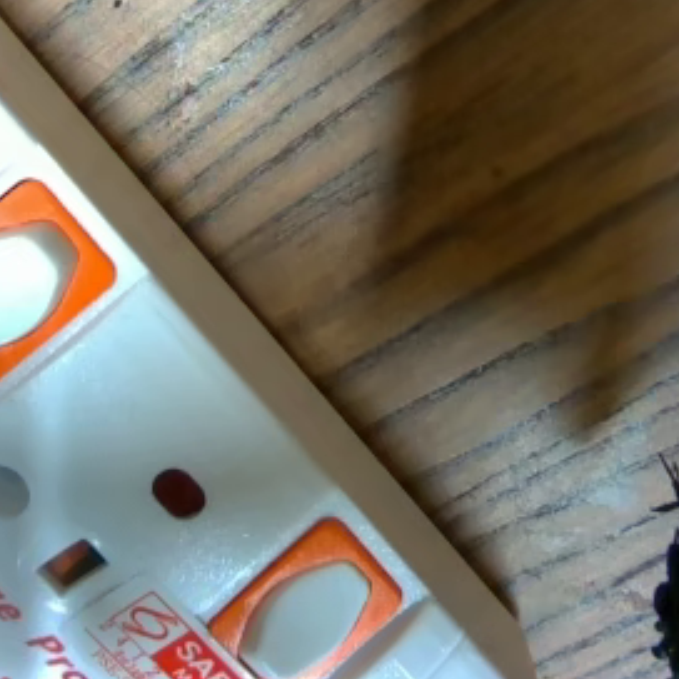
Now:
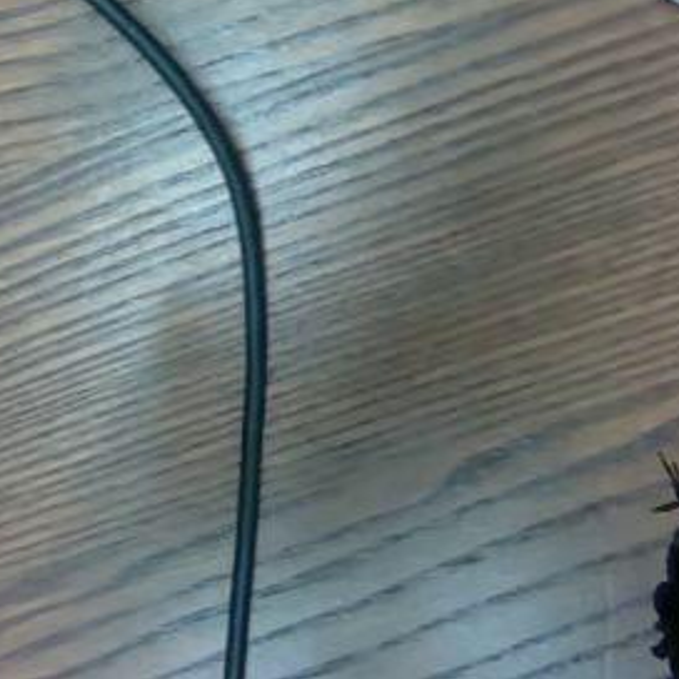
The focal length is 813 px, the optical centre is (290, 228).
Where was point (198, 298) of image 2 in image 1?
out of view
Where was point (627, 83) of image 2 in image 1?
out of view
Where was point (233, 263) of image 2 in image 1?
out of view
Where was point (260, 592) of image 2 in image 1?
out of view
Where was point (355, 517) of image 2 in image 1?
out of view
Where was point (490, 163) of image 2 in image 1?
out of view
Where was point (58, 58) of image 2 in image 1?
out of view
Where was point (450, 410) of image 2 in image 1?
out of view
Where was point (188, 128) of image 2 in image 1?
out of view
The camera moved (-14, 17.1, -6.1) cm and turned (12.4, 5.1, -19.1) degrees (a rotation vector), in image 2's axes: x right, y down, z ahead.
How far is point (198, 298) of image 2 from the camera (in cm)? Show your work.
Same point in image 1: out of view, so can't triangulate
Estimated depth ≈ 18.4 cm
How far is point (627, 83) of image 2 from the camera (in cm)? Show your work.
Same point in image 1: out of view, so can't triangulate
Estimated depth ≈ 17.7 cm
